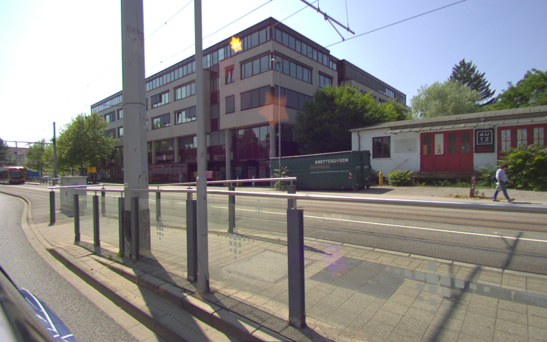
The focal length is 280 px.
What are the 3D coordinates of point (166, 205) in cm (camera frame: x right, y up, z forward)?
(-487, -162, 1351)

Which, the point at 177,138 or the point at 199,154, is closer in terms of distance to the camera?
the point at 199,154

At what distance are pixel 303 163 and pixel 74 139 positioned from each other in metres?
46.1

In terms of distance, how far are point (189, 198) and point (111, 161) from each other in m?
66.5

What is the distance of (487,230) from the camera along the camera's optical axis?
6210 millimetres

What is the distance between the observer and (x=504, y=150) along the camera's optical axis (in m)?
16.9

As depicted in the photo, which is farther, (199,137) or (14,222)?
(14,222)

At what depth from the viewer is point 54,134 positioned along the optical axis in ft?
154

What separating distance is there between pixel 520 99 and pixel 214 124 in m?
34.8

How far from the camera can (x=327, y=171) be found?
18.8 m

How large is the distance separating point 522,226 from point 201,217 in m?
8.75

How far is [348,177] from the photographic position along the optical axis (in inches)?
704

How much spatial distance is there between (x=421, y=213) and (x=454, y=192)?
826 centimetres

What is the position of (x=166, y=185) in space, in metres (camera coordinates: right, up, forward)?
(-15.58, -2.23, 43.22)

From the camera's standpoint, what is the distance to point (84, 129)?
1947 inches

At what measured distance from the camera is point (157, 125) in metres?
47.1

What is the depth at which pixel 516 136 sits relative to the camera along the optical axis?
1657cm

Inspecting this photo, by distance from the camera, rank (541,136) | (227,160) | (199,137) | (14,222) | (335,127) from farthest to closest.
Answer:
(227,160), (335,127), (541,136), (14,222), (199,137)

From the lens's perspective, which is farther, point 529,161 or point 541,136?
point 541,136

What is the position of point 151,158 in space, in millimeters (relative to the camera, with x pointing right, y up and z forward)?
(-20180, 1959, 48860)

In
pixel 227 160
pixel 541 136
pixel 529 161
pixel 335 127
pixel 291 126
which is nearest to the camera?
pixel 529 161

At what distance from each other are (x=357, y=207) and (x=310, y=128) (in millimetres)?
14999

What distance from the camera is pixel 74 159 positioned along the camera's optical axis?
4744 cm
